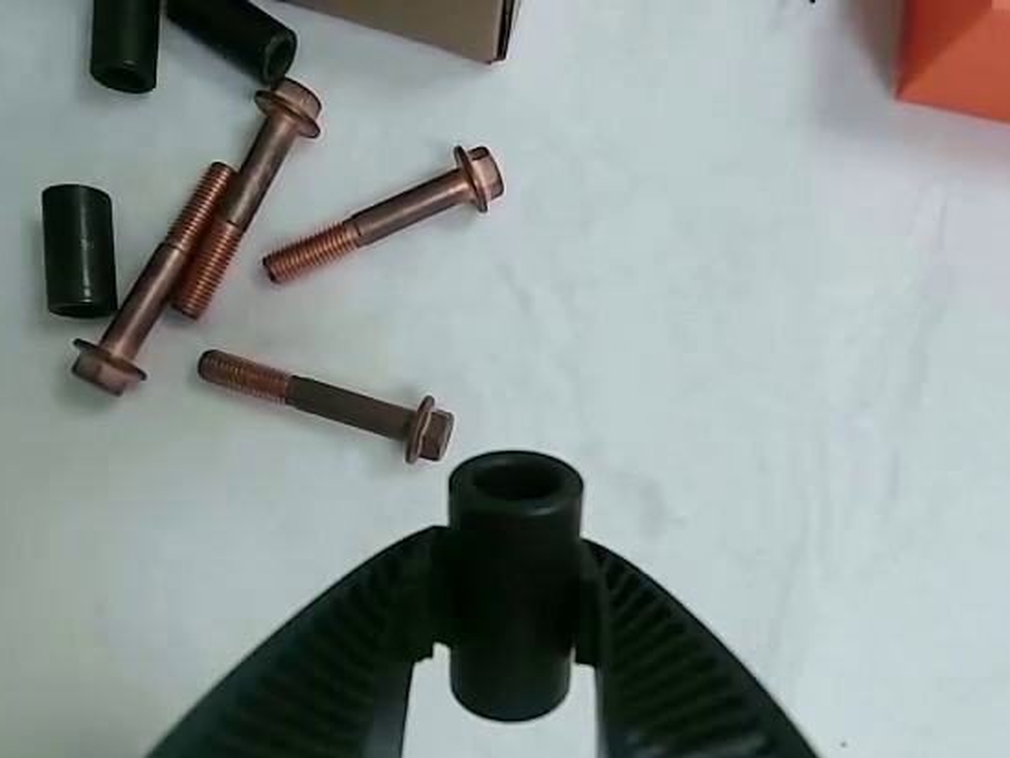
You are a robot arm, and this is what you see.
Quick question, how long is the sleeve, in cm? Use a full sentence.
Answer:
Physically, the sleeve is about 4.5 cm in length.
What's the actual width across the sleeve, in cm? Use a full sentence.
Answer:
The real width of the sleeve is roughly 2.1 cm.
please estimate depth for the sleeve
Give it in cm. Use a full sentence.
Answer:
The sleeve has a depth from the camera of 12.9 cm.
